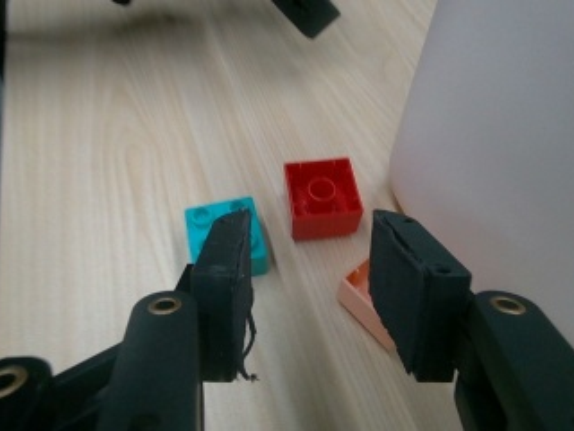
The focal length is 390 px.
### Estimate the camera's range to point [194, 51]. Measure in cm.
26.5 centimetres from the camera.

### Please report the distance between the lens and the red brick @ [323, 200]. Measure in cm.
The camera is 17.5 centimetres from the red brick @ [323, 200].

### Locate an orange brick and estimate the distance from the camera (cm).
[359, 297], 15.0 centimetres

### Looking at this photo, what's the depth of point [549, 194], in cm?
10.1 centimetres from the camera.

